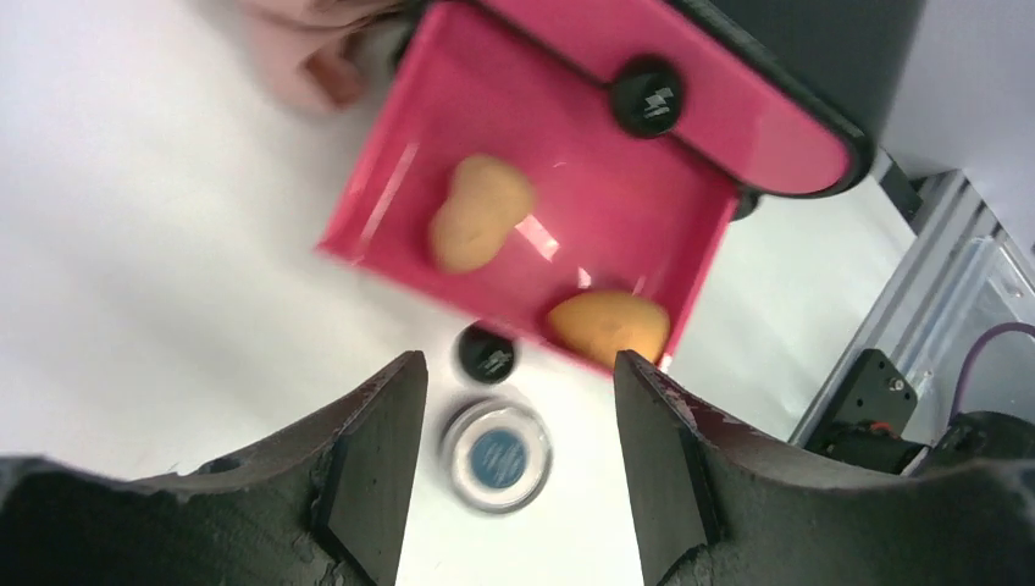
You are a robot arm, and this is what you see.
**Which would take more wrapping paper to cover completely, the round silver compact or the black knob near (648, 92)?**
the round silver compact

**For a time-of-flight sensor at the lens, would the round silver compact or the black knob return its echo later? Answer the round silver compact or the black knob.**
the round silver compact

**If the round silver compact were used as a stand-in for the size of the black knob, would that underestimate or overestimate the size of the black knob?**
overestimate

